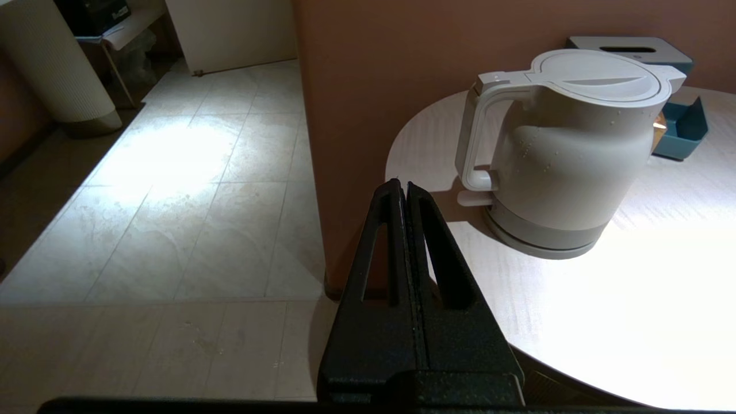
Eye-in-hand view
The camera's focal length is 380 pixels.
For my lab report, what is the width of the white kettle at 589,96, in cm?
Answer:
17.4 centimeters.
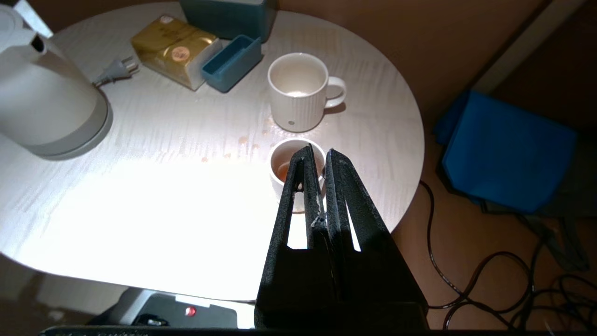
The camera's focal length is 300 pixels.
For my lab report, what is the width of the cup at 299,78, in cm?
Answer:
11.9 centimeters.
